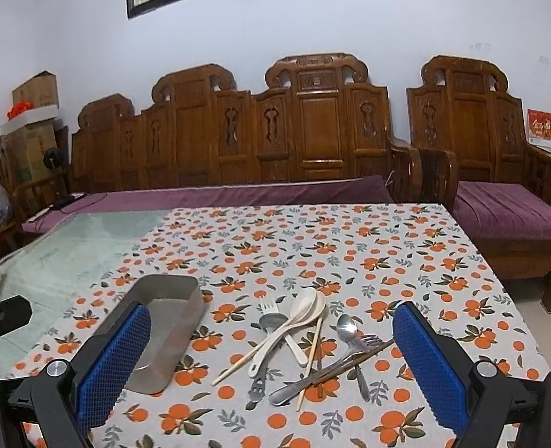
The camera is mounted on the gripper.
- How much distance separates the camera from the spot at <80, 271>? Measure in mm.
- 634 mm
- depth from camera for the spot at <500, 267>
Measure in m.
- 0.828 m
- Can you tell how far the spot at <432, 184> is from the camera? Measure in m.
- 1.009 m
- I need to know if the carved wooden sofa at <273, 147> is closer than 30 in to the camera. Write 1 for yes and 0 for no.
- 0
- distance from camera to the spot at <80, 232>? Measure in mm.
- 874 mm
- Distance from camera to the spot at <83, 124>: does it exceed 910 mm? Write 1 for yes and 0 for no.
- 1
